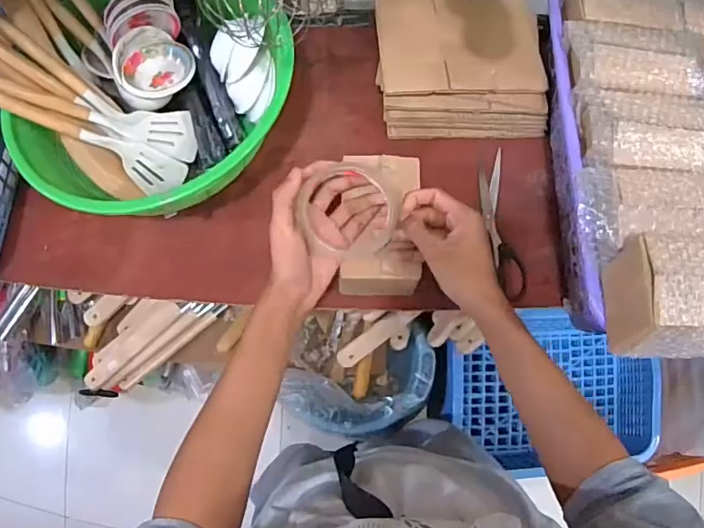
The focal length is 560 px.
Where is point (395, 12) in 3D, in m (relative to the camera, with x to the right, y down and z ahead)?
(0.057, -0.316, 0.659)

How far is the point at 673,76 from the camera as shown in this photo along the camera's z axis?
49.2 cm

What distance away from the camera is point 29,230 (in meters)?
0.637

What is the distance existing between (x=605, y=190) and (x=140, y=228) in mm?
524

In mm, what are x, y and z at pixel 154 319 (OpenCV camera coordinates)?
(-354, 108, 970)

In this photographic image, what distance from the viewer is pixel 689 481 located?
1.396 meters

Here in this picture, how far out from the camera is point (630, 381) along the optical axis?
3.385ft

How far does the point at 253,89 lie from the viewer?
2.060ft

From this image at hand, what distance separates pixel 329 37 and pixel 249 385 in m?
0.509

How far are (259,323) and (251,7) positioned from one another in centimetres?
37.1

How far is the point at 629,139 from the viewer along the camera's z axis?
47.5cm

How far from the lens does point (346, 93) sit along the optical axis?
28.73 inches

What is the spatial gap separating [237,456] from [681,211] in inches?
17.42

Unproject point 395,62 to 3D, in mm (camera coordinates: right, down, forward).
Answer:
(53, -238, 636)

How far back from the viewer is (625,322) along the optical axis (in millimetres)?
434

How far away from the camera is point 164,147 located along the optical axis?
610 millimetres

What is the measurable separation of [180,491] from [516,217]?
48.1 cm
